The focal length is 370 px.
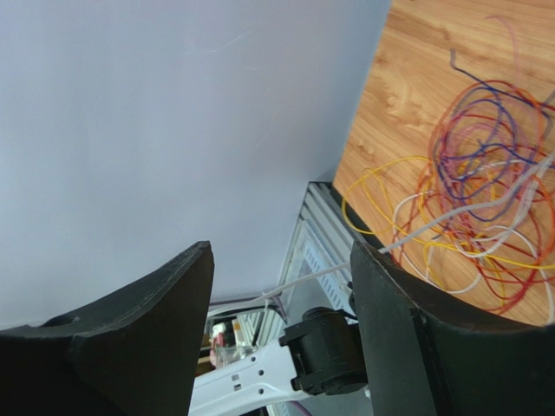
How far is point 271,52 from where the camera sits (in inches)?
20.45

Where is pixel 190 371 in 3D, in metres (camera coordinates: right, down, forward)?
(-0.026, 0.049, 0.113)

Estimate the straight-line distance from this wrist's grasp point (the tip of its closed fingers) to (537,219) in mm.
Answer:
270

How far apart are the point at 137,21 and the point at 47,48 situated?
0.354ft

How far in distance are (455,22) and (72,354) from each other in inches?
17.50

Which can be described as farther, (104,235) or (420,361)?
(104,235)

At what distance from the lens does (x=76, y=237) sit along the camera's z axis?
1.937 ft

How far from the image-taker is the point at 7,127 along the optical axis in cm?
46.8

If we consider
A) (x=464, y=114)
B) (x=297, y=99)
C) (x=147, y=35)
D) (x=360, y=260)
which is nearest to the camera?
(x=360, y=260)

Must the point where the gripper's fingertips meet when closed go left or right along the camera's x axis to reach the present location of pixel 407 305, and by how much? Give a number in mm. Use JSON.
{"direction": "right", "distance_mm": 27}

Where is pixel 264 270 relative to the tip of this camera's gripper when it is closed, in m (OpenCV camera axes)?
(-0.029, 0.115, 0.633)

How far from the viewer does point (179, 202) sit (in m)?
0.615

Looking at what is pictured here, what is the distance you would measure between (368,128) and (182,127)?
26.7 cm

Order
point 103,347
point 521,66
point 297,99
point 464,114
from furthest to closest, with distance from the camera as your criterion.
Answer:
point 297,99 → point 464,114 → point 521,66 → point 103,347

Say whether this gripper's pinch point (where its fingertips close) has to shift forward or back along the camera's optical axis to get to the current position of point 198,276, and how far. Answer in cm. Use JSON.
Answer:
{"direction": "back", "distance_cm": 2.7}

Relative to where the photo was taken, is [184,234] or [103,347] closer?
[103,347]

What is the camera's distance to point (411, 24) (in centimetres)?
43.8

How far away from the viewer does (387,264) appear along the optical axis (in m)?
0.111

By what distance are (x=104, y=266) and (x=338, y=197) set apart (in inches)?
16.36

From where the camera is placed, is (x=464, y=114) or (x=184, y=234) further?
(x=184, y=234)

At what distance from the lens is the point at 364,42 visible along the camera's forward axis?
21.66 inches

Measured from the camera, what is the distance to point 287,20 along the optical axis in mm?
500

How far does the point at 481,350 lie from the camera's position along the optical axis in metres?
0.049

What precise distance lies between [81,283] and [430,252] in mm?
565

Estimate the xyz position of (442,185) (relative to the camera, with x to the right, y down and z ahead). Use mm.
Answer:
(179, -25, 400)

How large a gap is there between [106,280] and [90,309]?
64.1 centimetres

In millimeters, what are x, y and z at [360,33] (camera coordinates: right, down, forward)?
(122, -257, 542)
